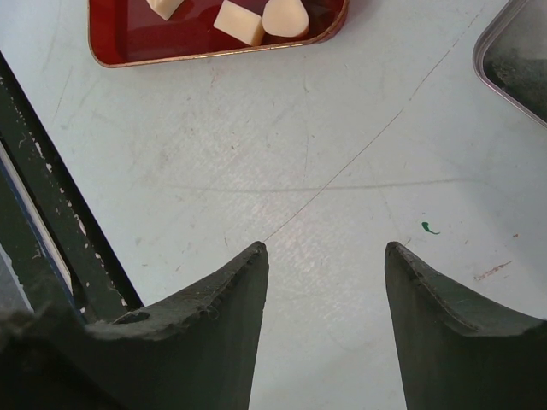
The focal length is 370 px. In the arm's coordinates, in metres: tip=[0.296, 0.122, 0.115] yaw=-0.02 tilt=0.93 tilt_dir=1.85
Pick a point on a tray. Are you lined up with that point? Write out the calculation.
Tray: at (135, 38)
Going straight down, the gripper lands at: (387, 229)
Gap right in the image ≈ -0.223 m
Gap up in the image ≈ 0.166 m
Image right, in the arm's axes = (cos(yaw), sin(yaw)) = (cos(-0.02), sin(-0.02)) = (1.000, -0.020)
Image up, in the arm's axes = (-sin(yaw), cos(yaw)) = (0.020, 1.000)
Move = gap right * image right + gap up * image up = -0.223 * (1.000, -0.020) + 0.166 * (0.020, 1.000) = (-0.220, 0.170) m
New position = tip + move = (0.296, 0.122) + (-0.220, 0.170) = (0.076, 0.292) m
Distance to move = sqrt((-0.220)^2 + 0.170^2) = 0.278 m
Lined up (within 0.02 m)? 0.278 >= 0.02, so no
